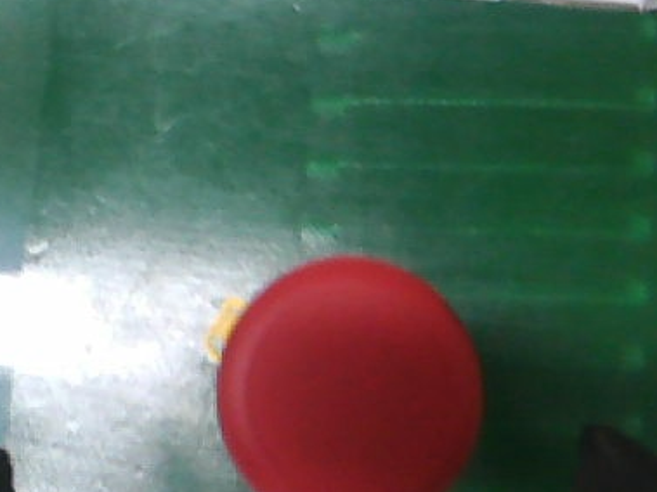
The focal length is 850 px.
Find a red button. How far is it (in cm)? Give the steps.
Pixel: (349, 394)
Edge pixels: (228, 455), (468, 337)
Apparent span = √((468 - 228)² + (455 - 337)²) = 267 px
Real span ≈ 4.3 cm
Distance from the camera = focal length × real span / apparent span = 850 × 4.3 / 267 = 13.7 cm
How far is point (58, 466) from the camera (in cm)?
19.5
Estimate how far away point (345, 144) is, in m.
0.201
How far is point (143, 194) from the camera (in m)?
0.201
